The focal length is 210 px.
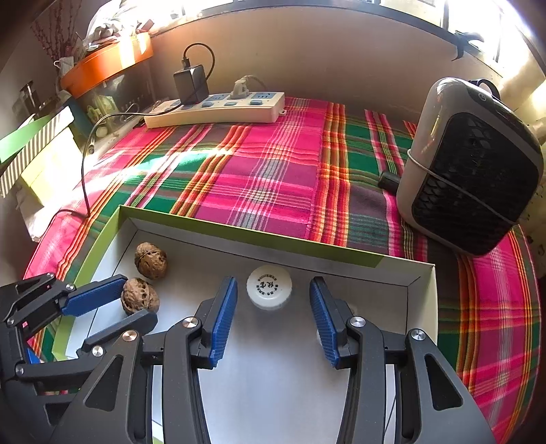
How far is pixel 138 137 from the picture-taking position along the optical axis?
0.994 feet

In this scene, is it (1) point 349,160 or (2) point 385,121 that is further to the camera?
(2) point 385,121

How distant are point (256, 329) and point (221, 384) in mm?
44

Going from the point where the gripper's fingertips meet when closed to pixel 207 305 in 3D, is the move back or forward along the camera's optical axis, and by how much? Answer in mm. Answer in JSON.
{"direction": "back", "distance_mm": 36}

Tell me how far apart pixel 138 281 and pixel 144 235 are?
0.061m

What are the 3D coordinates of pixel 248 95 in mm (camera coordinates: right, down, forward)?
(-36, -215, 287)

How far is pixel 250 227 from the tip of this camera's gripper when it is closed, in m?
0.056

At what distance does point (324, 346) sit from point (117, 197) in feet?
0.864

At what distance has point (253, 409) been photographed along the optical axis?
91 mm

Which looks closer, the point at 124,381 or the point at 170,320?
the point at 124,381

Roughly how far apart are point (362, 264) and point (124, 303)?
0.154 metres

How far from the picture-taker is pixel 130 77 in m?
0.314

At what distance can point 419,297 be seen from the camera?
0.105 m

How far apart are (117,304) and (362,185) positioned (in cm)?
24.6

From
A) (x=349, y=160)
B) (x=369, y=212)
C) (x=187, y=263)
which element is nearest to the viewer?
(x=187, y=263)

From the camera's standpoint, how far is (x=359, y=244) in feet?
0.502

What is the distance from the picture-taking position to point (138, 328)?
98 mm

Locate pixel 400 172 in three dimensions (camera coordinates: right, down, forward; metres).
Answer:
(0.149, -0.065, 0.203)

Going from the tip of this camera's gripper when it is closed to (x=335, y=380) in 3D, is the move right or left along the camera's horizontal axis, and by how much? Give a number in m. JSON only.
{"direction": "right", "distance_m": 0.037}

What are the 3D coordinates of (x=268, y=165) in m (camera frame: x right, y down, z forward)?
(-0.003, -0.066, 0.212)

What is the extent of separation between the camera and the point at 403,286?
12.5 cm

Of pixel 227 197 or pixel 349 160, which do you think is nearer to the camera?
pixel 227 197

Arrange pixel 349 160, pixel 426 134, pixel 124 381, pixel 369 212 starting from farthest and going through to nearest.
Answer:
pixel 349 160
pixel 369 212
pixel 426 134
pixel 124 381

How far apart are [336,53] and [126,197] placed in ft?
1.355

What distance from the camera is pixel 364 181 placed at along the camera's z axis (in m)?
0.193

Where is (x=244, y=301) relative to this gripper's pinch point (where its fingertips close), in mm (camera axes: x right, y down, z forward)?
(-19, 11, 2)

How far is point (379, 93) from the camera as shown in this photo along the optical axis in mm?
300
